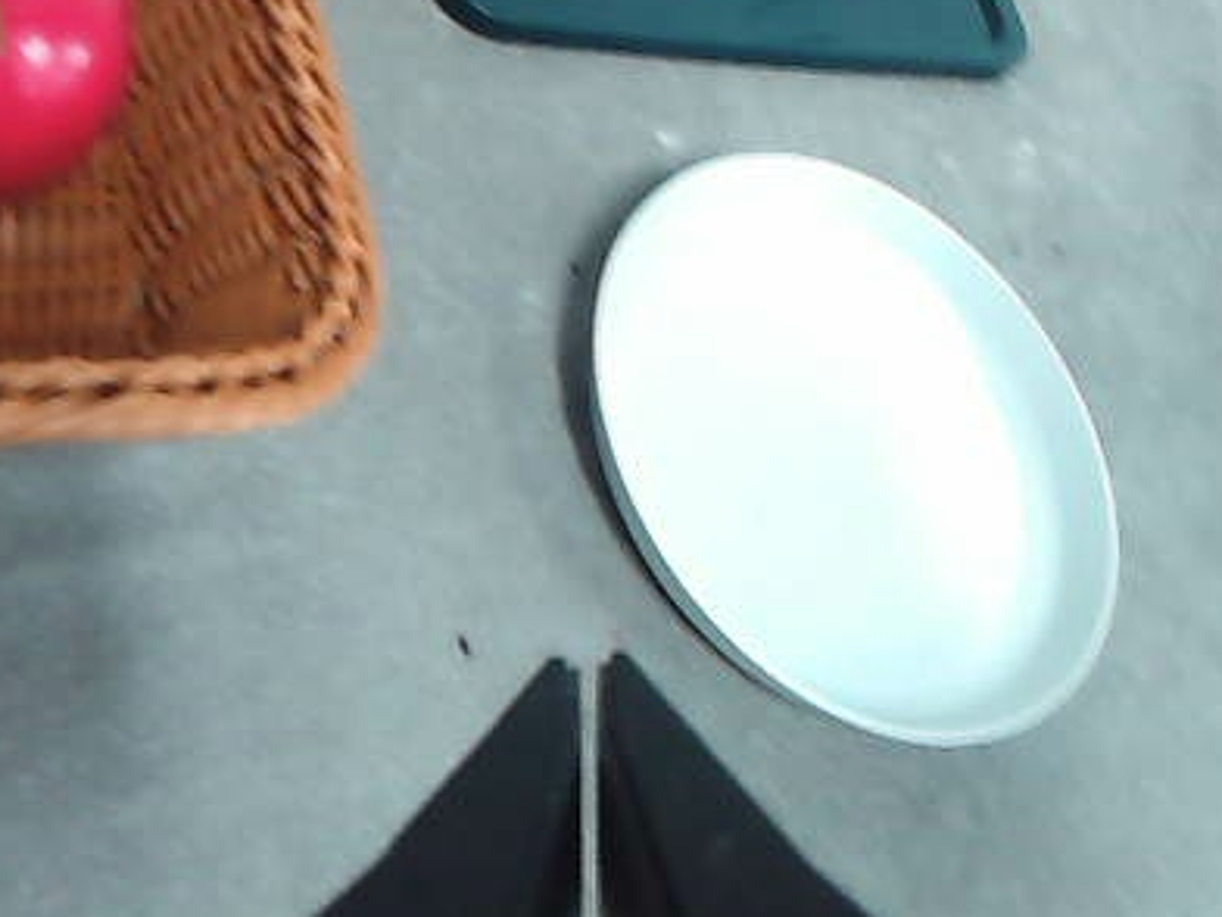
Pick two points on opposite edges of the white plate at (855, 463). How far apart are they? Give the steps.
Real span ~ 18.6 cm
Edges: (627, 228), (1079, 681)
Span in the image = sqrt((1079 - 627)**2 + (681 - 228)**2) = 640 px
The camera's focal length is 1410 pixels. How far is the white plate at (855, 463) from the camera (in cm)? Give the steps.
Depth = focal length * real span / span in the image = 1410 * 18.6 / 640 = 41.0 cm
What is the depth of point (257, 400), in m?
0.275
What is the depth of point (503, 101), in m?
0.432
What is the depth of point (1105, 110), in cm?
59.7
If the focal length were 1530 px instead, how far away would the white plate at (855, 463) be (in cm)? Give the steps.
Depth = focal length * real span / span in the image = 1530 * 18.6 / 640 = 44.5 cm
